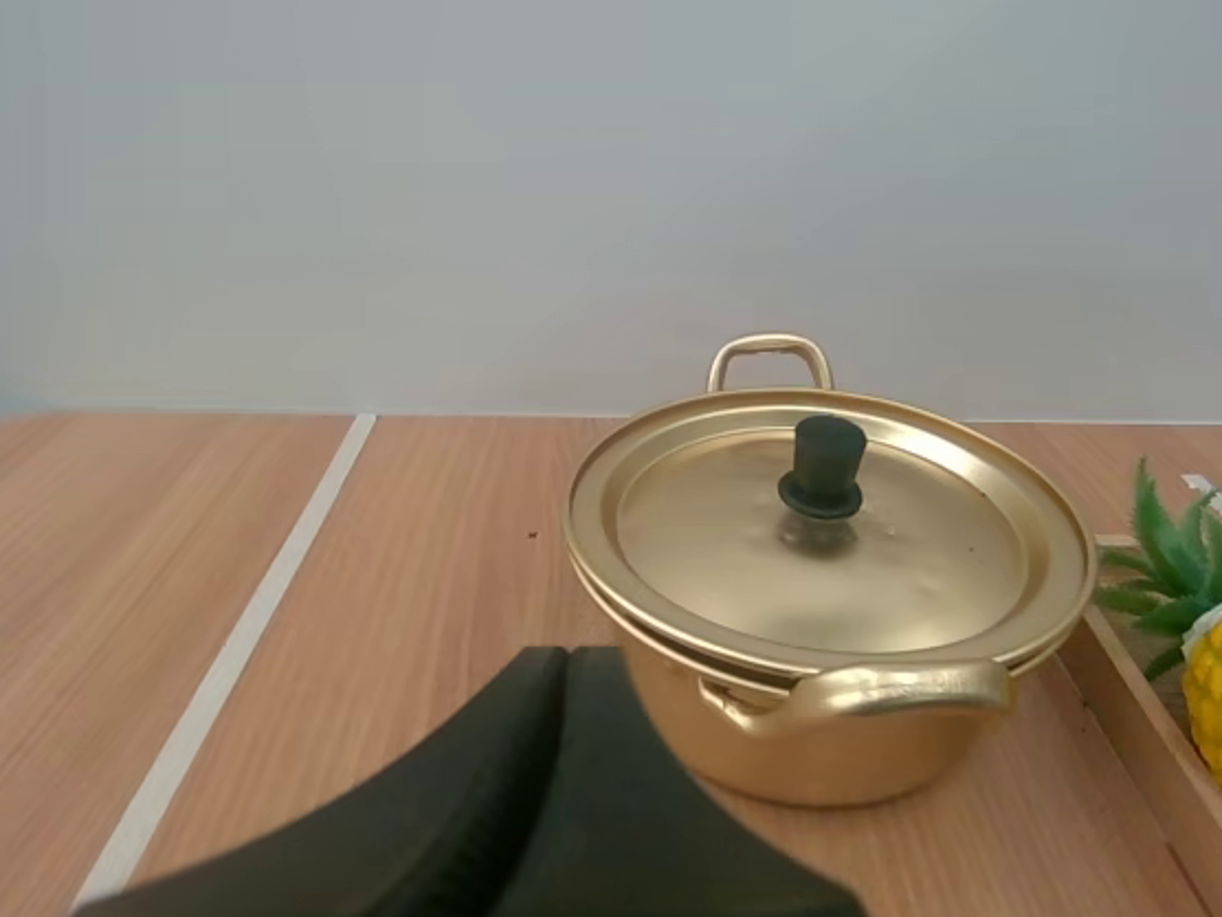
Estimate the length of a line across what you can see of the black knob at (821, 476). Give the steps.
True size ≈ 3.3 cm
Edges: (817, 518), (828, 415)
Size in pixels = √((828 − 817)² + (518 − 415)²) = 104 px
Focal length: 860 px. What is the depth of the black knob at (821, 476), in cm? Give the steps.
Distance = focal length × true size / size in pixels = 860 × 3.3 / 104 = 27.3 cm
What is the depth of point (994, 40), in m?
0.387
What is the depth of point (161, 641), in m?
0.323
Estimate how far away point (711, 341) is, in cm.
47.0
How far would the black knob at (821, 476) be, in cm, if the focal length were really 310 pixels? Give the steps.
Distance = focal length × true size / size in pixels = 310 × 3.3 / 104 = 9.8 cm
